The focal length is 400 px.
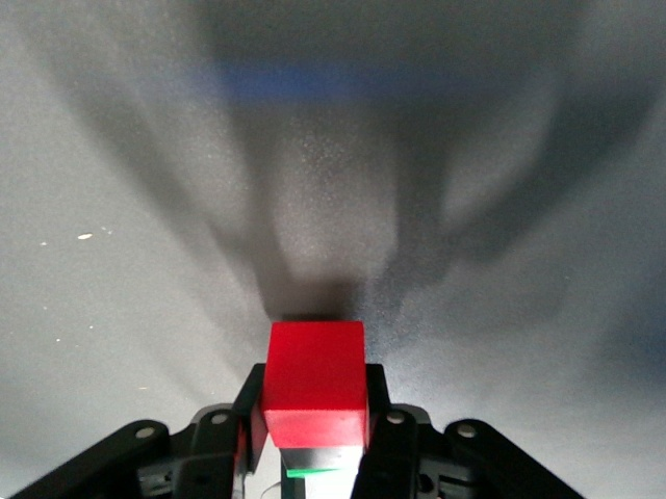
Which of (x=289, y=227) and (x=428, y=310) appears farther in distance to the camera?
(x=428, y=310)

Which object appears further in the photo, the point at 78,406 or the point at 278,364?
the point at 78,406

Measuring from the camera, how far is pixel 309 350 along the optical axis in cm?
13.9

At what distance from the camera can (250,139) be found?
0.10m

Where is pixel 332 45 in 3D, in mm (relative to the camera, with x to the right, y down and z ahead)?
(-1, -43, 83)

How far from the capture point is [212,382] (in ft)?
0.65

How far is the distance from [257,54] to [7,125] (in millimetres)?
64

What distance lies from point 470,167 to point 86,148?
0.10m

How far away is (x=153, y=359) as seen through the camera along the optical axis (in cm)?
18.2

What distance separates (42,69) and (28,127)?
0.058 ft

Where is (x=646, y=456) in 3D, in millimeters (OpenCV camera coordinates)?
(235, 156, 302)

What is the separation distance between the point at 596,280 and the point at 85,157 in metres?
0.17

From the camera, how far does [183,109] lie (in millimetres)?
93

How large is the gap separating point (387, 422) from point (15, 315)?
0.15 meters

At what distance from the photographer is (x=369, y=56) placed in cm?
8.5

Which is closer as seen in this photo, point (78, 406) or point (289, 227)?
point (289, 227)

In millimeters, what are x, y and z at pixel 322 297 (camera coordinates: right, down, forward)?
(-5, 17, 148)

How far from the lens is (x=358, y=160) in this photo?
10.4 centimetres

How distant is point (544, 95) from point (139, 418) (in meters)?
0.25

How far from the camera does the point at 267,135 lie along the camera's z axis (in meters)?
0.10

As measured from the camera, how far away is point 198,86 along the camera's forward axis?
8.9 centimetres

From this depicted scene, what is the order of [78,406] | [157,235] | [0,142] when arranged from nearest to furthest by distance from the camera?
1. [0,142]
2. [157,235]
3. [78,406]

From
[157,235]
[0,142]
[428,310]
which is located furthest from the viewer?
[428,310]
